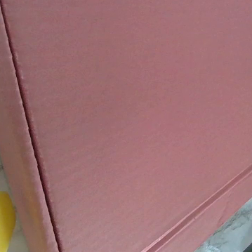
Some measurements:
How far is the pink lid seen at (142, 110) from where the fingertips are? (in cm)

4

